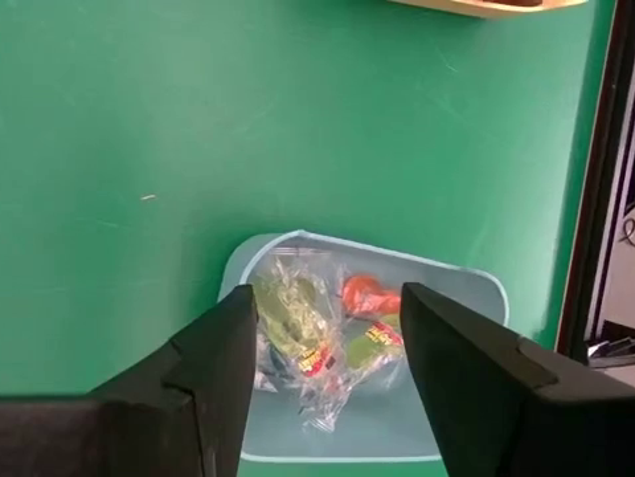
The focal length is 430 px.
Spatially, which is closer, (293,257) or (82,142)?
(82,142)

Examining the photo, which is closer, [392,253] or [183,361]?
[183,361]

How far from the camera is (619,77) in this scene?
330 mm

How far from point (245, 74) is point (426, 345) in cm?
17.8

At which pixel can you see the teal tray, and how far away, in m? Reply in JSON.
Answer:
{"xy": [472, 285], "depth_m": 0.244}

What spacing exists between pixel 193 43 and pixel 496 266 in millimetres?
246

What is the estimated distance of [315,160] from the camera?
0.800 ft

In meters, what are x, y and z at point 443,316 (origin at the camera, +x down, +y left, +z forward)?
(0.015, -0.025, 0.086)

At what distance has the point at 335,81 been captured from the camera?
0.796ft

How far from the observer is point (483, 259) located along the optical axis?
1.012 feet

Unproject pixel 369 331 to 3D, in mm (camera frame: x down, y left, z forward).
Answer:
(53, -29, 246)

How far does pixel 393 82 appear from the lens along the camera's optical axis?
0.26 m

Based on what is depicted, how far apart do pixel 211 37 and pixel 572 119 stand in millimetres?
268

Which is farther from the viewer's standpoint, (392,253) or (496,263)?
(496,263)

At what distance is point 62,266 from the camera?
0.20 meters

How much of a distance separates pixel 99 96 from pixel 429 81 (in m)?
0.19

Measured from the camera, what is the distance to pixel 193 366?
0.06m

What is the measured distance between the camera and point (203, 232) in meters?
0.22
